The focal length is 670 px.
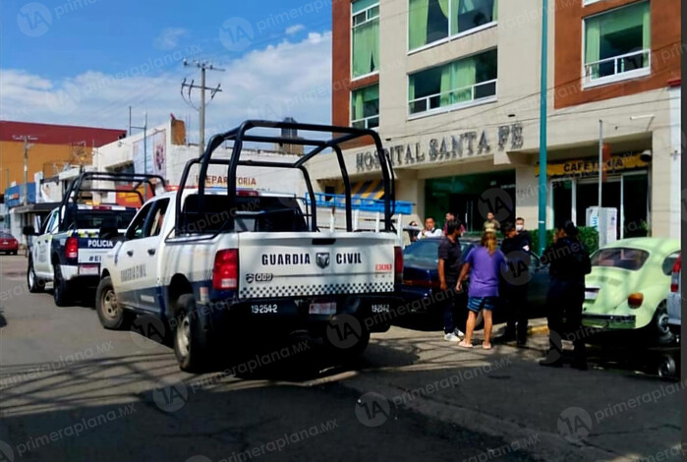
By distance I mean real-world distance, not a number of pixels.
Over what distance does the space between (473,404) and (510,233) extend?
166 inches

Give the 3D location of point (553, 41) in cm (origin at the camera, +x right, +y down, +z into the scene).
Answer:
(646, -581, 2052)

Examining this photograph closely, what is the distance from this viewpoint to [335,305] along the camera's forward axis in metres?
7.12

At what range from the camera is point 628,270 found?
964 centimetres

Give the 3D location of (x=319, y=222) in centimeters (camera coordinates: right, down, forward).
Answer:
(-63, -22, 1769)

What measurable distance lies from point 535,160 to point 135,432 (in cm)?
1887

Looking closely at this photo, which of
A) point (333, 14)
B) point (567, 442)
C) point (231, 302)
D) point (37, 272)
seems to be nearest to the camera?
point (567, 442)

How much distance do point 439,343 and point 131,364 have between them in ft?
13.6

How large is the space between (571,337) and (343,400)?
371 centimetres

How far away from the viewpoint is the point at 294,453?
16.1ft

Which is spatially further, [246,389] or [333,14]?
[333,14]

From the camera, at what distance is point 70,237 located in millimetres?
11977

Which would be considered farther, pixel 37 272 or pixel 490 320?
pixel 37 272

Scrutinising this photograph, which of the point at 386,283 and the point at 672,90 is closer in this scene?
the point at 386,283

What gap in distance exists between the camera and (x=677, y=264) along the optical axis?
28.8ft

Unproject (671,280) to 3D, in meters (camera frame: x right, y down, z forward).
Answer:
(4.23, 0.64, 8.60)

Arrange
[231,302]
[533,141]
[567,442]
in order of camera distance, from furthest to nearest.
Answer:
1. [533,141]
2. [231,302]
3. [567,442]

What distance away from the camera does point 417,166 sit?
25.6m

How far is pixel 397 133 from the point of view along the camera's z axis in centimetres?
2656

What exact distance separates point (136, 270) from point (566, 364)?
5.60m

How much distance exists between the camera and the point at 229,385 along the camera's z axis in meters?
6.87

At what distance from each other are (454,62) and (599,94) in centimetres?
669

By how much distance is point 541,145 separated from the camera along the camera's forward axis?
51.3 ft
